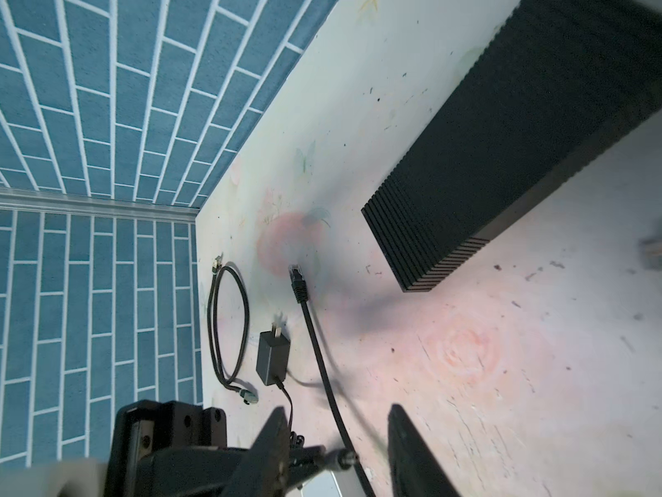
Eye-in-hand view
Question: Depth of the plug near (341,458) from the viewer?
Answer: about 12.4 centimeters

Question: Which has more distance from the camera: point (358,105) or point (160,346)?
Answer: point (160,346)

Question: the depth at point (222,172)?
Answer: about 63.4 centimeters

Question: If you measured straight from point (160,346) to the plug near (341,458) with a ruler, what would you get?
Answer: about 71.9 centimeters

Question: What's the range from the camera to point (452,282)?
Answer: about 17.5 centimeters

